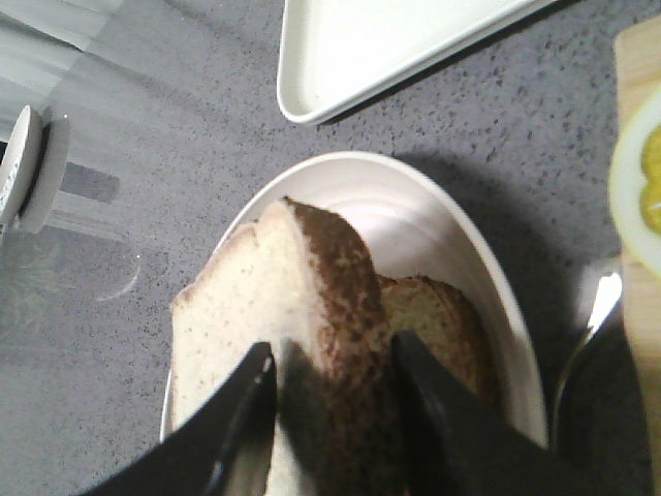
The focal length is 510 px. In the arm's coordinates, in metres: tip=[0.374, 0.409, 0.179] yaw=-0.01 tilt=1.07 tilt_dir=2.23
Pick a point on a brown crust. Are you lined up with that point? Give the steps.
Brown crust: at (341, 311)
Going straight down, the gripper lands at: (340, 375)
Gap right in the picture ≈ 0.011 m
Gap up in the picture ≈ 0.011 m
Picture right, in the arm's axes = (cos(yaw), sin(yaw)) = (cos(-0.01), sin(-0.01)) = (1.000, -0.010)
Picture up, in the arm's axes = (-sin(yaw), cos(yaw)) = (0.010, 1.000)
Move = gap right · picture right + gap up · picture up = 0.011 · (1.000, -0.010) + 0.011 · (0.010, 1.000) = (0.011, 0.011) m
Goal = tip + move = (0.374, 0.409) + (0.011, 0.011) = (0.385, 0.420) m
Distance to move = √(0.011² + 0.011²) = 0.016 m
Lined up (within 0.02 m)? 0.016 < 0.02, so yes
